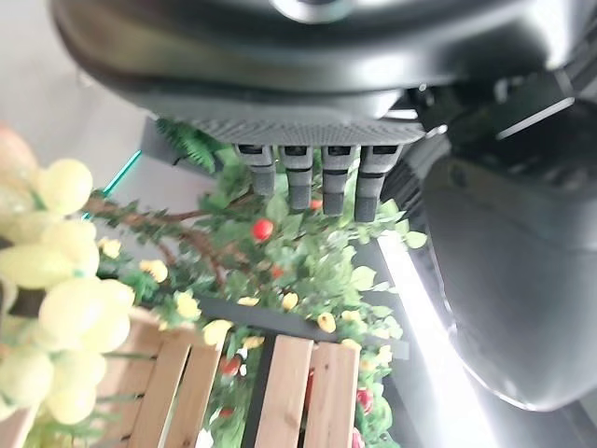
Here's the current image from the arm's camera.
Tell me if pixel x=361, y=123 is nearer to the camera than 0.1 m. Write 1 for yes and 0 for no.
1

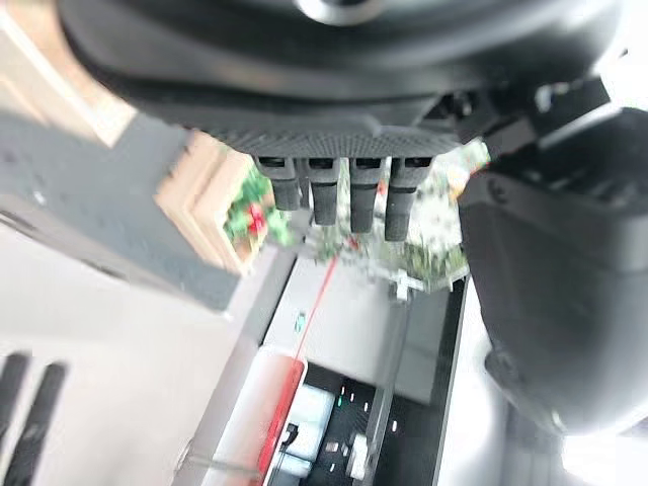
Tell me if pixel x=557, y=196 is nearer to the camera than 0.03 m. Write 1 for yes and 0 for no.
0

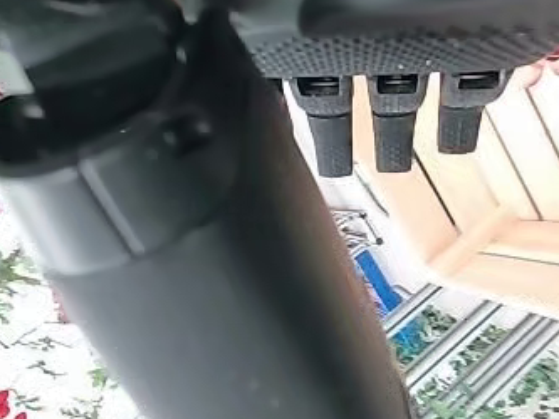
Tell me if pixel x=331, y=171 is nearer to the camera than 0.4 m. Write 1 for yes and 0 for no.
1

